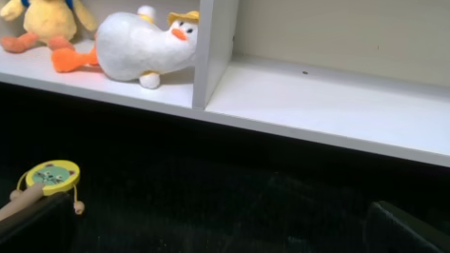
Prompt: is the rattle on the gripper's right side
Response: No

Prompt: Hey, is the goose within 14 cm of your fingertips right now?
Response: No

Prompt: Lateral shift needed to align the end effector with the yellow duck?
Response: 25.9 cm to the left

Prompt: How far forward along the gripper's axis does the rattle sit relative to the gripper's fingertips?
Response: 15.1 cm

